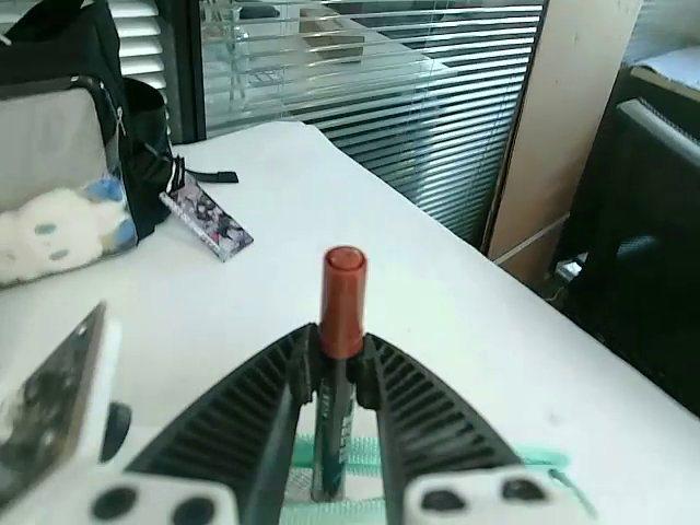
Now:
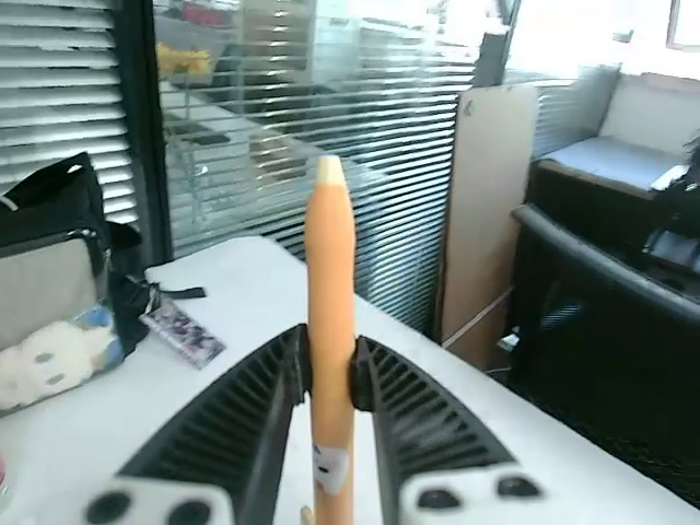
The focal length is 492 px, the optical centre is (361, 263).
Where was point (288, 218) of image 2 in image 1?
[336, 105]
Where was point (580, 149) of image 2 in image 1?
[680, 58]
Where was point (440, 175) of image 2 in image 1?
[513, 74]
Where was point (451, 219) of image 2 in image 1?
[520, 125]
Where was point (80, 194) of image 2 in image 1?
[87, 32]
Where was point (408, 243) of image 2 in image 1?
[466, 151]
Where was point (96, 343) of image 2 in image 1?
[107, 220]
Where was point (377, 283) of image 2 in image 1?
[427, 193]
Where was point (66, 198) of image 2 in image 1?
[69, 35]
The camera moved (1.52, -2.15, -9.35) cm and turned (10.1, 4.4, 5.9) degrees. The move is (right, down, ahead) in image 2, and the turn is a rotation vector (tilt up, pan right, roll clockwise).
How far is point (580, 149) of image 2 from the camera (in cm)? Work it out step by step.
Same point in image 1: (680, 58)
Lens distortion: small
Without the rotation = (680, 58) rotated by (-10.1, -4.4, -5.9) degrees = (597, 134)
Disparity in x = 597 - 580 = 17 px
Pixels from centre = 597 - 361 = 236 px
Depth = (focal length · move right - pixels from centre · move ahead) / disparity = (492 · 1.52 - 236 · (-9.35)) / 17 = (747.84 - (-2206.6)) / 17 = 2954.44 / 17 = 173.8 cm
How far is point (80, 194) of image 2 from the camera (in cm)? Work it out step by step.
Same point in image 1: (87, 32)
Lens distortion: small
Without the rotation = (87, 32) rotated by (-10.1, -4.4, -5.9) degrees = (36, 153)
Disparity in x = 36 - 80 = -44 px
Pixels from centre = 36 - 361 = -325 px
Depth = (focal length · move right - pixels from centre · move ahead) / disparity = (492 · 1.52 - (-325) · (-9.35)) / (-44) = (747.84 - 3038.75) / (-44) = -2290.91 / (-44) = 52.1 cm
